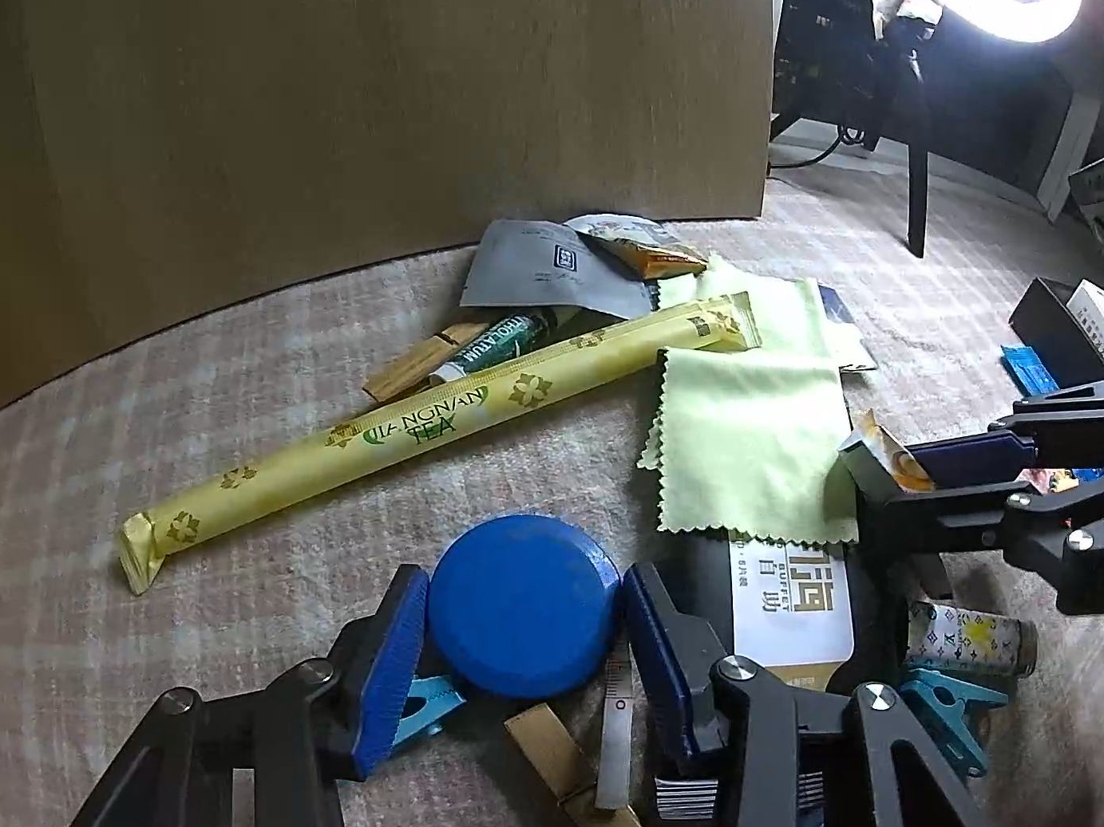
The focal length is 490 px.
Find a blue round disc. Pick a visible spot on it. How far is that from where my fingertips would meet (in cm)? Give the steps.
Where the fingertips would meet: at (525, 574), depth ~ 13.1 cm
Blue round disc: at (524, 608), depth ~ 11.0 cm
Forward = object depth - fingertip depth = 11.0 - 13.1 = -2.1 cm
Right of the fingertips ~ 0.0 cm
Down from the fingertips ~ 0.3 cm
Total distance = sqrt(forward**2 + right**2 + down**2) = sqrt((-2.1)**2 + 0.0**2 + 0.3**2) = 2.1 cm
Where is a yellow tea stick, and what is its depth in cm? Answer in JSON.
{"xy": [439, 425], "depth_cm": 14.7}
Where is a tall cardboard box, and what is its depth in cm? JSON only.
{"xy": [374, 105], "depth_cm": 16.6}
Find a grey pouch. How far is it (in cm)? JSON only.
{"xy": [543, 265], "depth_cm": 18.0}
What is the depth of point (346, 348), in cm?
18.6
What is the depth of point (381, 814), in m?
0.095
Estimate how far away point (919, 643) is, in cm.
10.4
